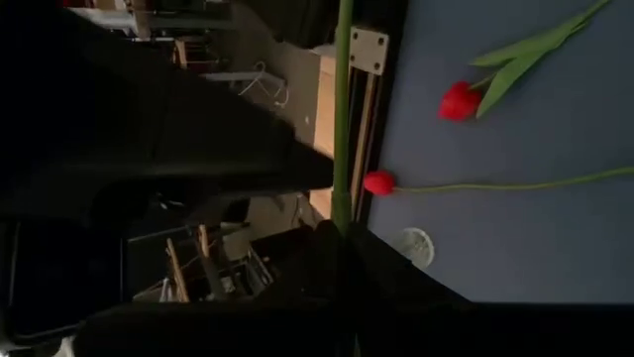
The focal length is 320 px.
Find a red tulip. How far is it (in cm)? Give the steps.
Position in the image: (463, 98)
Edge pixels: (446, 94), (473, 113)
Size in pixels = sqrt((473 - 446)^2 + (113 - 94)^2) = 33 px
Actual size: about 3.4 cm
Depth = focal length * actual size / size in pixels = 320 * 3.4 / 33 = 33.0 cm
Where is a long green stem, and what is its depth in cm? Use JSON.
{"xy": [342, 202], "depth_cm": 10.6}
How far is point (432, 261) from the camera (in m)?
0.43
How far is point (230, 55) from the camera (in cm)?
348.5
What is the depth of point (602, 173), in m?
0.25
